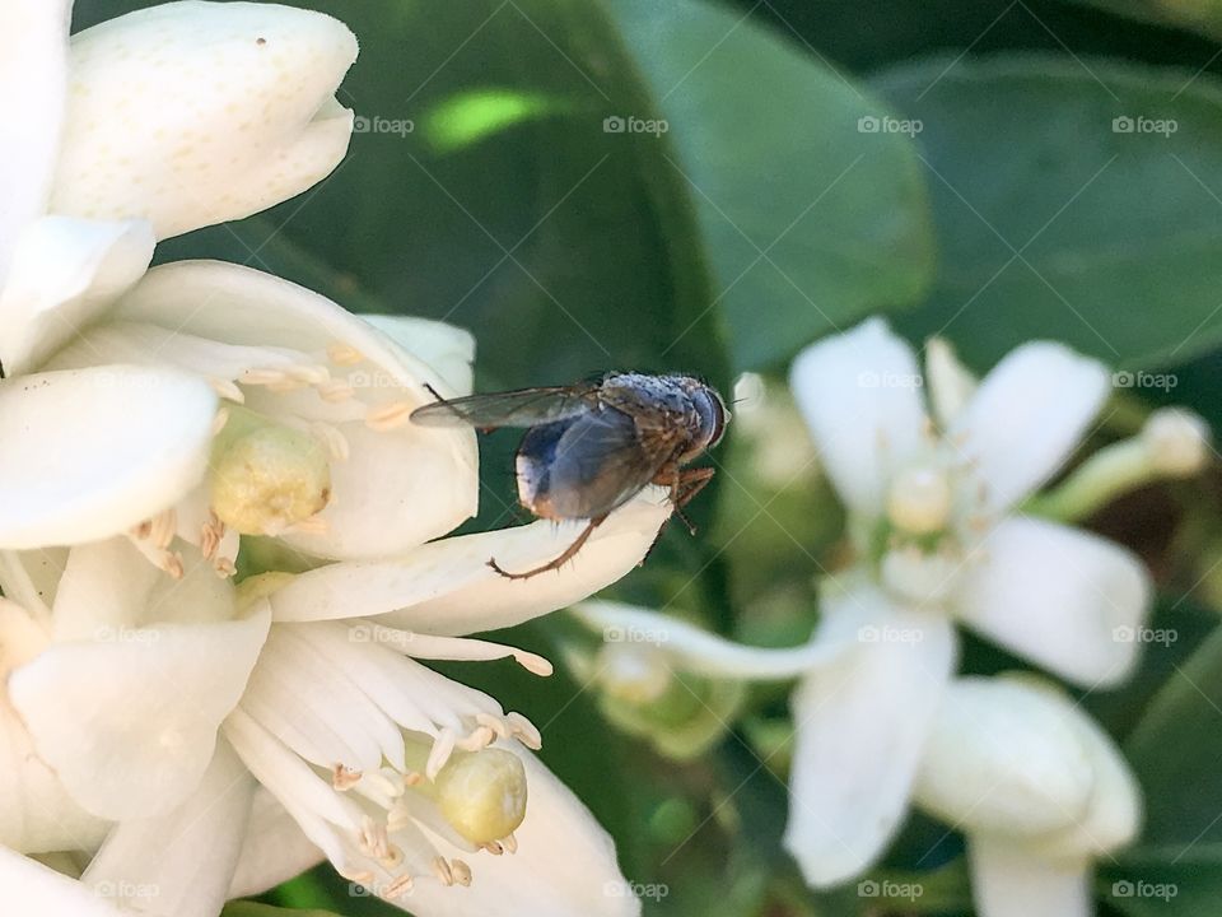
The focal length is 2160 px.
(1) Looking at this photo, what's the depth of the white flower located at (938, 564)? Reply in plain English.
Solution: The depth of the white flower located at (938, 564) is 0.112 metres.
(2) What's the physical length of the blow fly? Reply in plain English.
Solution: The object referred to as the blow fly is roughly 0.013 metres long.
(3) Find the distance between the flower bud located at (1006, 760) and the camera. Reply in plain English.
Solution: The depth of the flower bud located at (1006, 760) is 0.103 metres.
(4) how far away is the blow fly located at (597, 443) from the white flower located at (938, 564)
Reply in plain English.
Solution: As the crow flies, the white flower located at (938, 564) to the blow fly located at (597, 443) is 0.031 metres.
